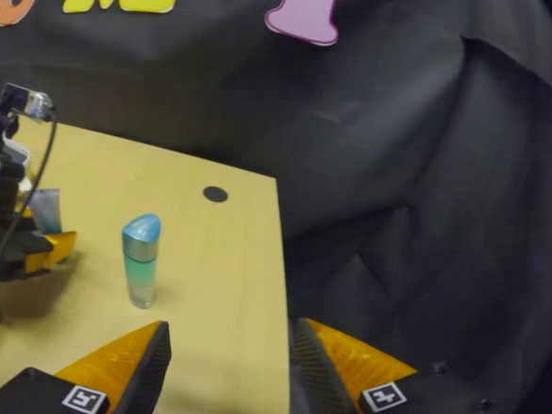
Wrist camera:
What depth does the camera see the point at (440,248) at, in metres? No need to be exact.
0.73
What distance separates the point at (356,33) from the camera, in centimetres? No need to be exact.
55
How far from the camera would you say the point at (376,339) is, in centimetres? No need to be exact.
88
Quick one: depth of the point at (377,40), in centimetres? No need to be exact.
56
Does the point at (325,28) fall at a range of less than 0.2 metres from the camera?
No.
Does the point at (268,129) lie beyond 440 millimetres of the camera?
Yes.
